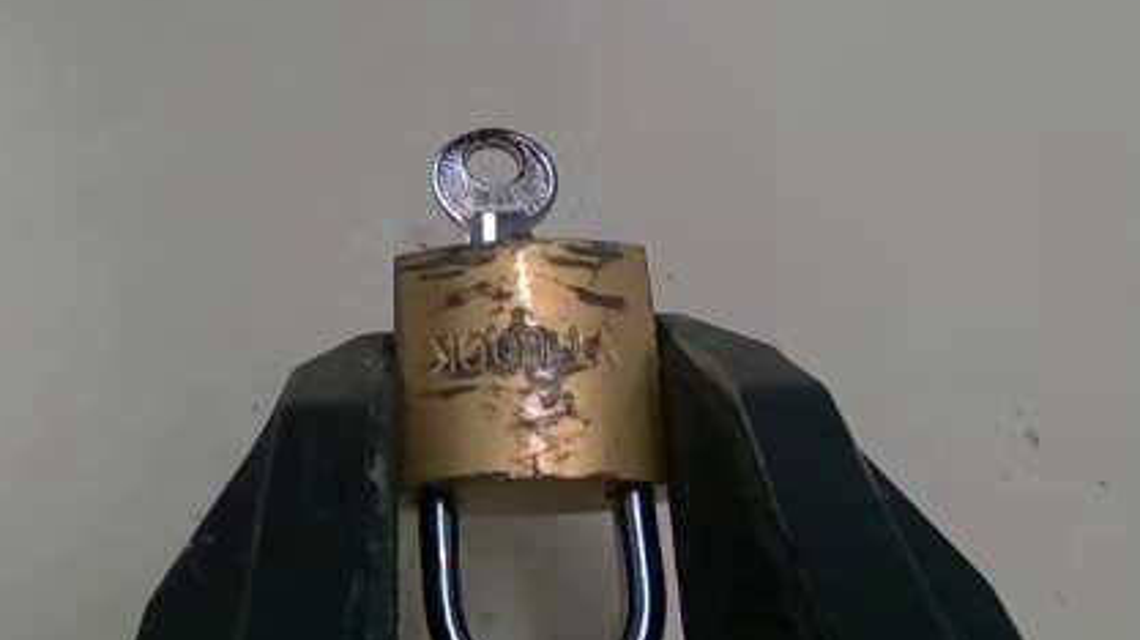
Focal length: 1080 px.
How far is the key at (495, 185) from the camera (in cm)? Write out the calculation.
True span ≈ 1.3 cm
Endpoints: (433, 185), (556, 185)
Apparent span = 556 − 433 = 123 px
Depth = focal length × true span ÷ apparent span = 1080 × 1.3 ÷ 123 = 11.4 cm
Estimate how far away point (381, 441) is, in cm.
7.9
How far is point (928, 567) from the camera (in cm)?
6.5
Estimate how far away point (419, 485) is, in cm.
9.1
